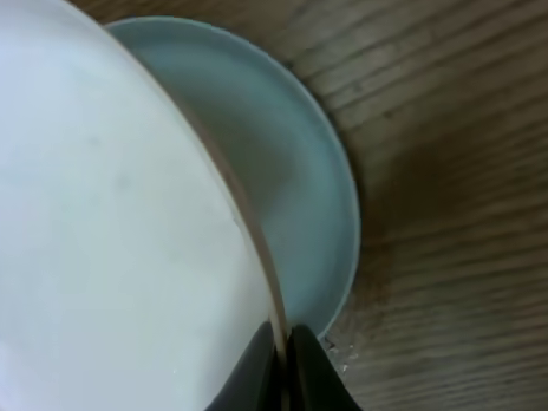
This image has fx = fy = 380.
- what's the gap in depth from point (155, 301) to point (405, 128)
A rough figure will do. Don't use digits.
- seventy-one millimetres
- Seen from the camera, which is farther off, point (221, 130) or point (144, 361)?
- point (221, 130)
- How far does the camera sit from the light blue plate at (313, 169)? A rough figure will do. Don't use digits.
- one hundred ninety-one millimetres
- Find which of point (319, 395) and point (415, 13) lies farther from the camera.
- point (415, 13)
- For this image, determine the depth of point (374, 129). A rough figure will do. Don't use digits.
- one hundred eighty-two millimetres
